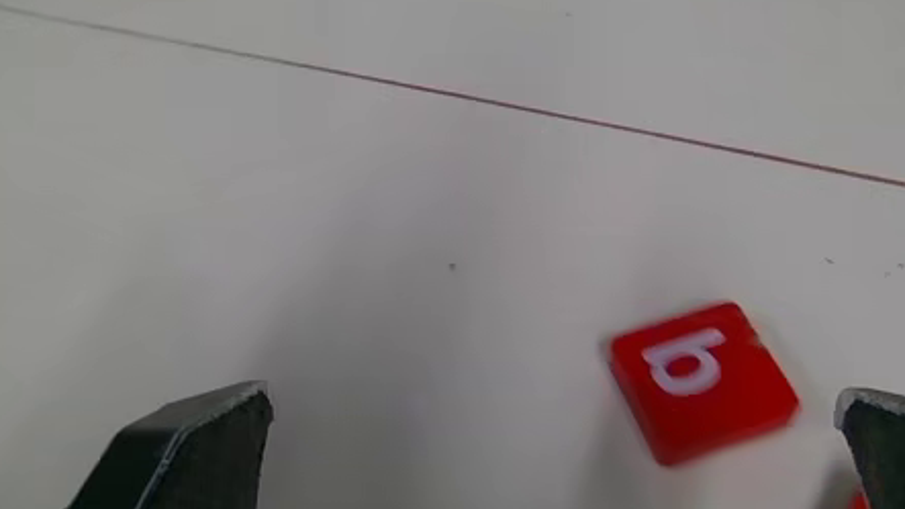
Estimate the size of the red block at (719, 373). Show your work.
True span: about 3.2 cm
Edges: (630, 406), (770, 356)
Apparent span = sqrt((770 - 630)^2 + (406 - 356)^2) = 149 px
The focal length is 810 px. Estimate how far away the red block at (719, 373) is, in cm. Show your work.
Depth = focal length * true span / apparent span = 810 * 3.2 / 149 = 17.4 cm
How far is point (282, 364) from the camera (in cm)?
18.6
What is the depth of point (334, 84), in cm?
23.7
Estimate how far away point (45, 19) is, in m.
0.26
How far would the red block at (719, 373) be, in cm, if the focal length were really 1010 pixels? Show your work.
Depth = focal length * true span / apparent span = 1010 * 3.2 / 149 = 21.7 cm
